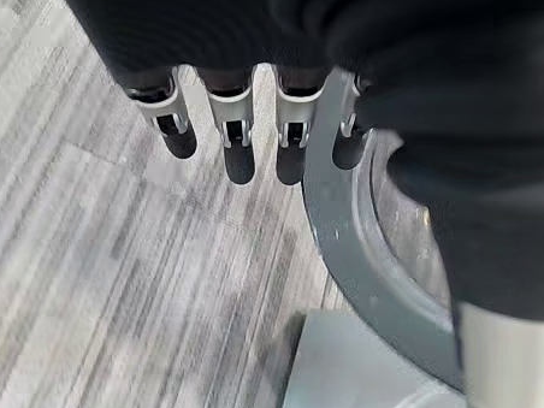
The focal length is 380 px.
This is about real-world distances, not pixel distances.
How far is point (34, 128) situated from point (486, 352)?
0.542m

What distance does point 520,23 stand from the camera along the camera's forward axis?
1.77 inches

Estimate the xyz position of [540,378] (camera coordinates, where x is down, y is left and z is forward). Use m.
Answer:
(0.030, -0.047, 0.063)

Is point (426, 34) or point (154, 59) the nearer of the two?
point (426, 34)

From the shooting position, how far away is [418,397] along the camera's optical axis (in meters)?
0.427

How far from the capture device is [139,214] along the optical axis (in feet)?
1.734

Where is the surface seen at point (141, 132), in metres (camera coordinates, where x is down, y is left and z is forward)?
(-0.101, 0.189, 0.555)

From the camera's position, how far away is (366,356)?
500mm

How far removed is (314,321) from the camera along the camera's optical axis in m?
0.596

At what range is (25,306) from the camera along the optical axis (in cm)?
43.2

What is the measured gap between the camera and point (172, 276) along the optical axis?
1.772 ft

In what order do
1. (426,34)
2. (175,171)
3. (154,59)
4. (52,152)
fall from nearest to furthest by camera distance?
(426,34)
(154,59)
(52,152)
(175,171)

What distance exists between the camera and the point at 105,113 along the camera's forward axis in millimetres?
530

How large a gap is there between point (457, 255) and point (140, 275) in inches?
19.91

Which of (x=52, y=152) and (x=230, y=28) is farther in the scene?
(x=52, y=152)

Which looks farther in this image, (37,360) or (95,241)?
(95,241)

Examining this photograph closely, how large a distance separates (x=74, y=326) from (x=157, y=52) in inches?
18.76

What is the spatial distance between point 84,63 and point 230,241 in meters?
0.320

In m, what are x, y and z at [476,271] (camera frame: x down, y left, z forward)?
(0.011, -0.034, 0.062)

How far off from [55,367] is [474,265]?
510 mm

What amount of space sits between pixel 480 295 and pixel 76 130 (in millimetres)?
540

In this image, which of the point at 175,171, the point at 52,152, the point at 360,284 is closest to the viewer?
the point at 360,284

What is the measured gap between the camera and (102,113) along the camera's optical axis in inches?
20.78
